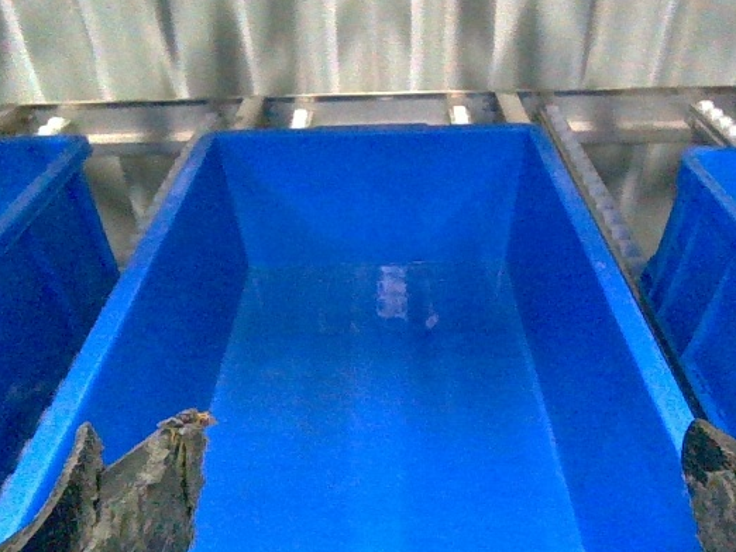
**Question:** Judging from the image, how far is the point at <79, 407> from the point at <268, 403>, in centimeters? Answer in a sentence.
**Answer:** The point at <268, 403> lies at a distance from the point at <79, 407> of about 23.2cm.

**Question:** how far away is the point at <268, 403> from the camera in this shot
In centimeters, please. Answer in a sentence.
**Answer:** From where the picture was taken, the point at <268, 403> is about 53.3cm away.

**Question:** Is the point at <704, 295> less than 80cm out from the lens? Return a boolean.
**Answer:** true

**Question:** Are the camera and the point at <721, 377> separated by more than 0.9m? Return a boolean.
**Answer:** false

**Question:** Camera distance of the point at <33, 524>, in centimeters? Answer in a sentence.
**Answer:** The distance from the camera to the point at <33, 524> is 7.1cm.

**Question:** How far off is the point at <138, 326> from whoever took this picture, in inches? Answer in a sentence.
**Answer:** Measured from the camera, the point at <138, 326> is 15.8in away.

